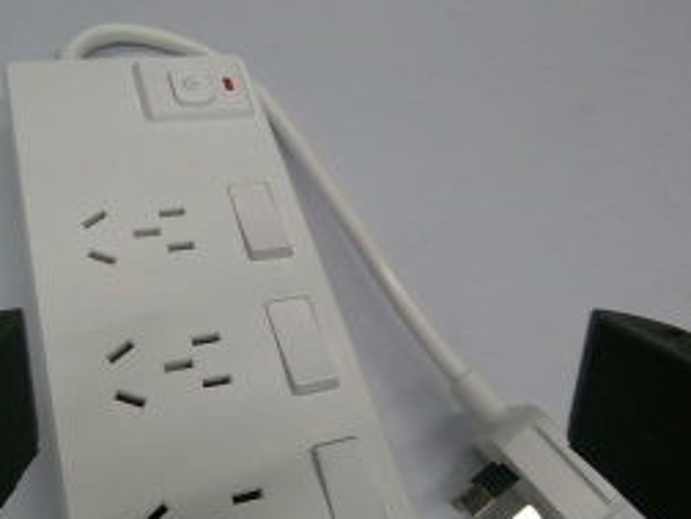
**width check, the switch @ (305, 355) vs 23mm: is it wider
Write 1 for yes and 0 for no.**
0

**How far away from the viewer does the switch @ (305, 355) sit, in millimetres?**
about 167mm

